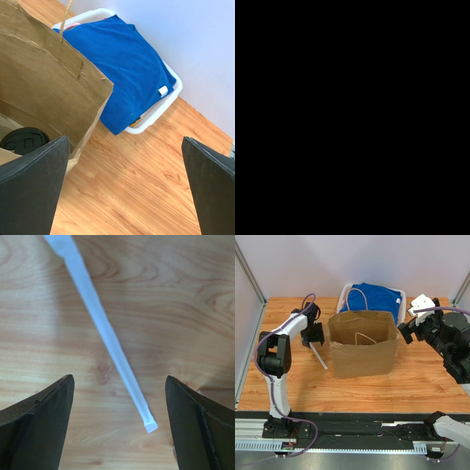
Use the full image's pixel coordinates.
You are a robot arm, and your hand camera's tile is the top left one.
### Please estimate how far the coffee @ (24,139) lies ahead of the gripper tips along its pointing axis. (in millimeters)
about 165 millimeters

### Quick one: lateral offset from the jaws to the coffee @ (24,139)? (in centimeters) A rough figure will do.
left 22 centimeters

